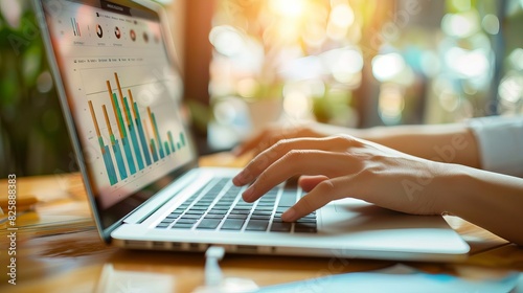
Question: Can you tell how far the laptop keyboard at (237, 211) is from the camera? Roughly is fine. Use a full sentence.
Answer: As far as I can tell, the laptop keyboard at (237, 211) is 51 cm from the camera.

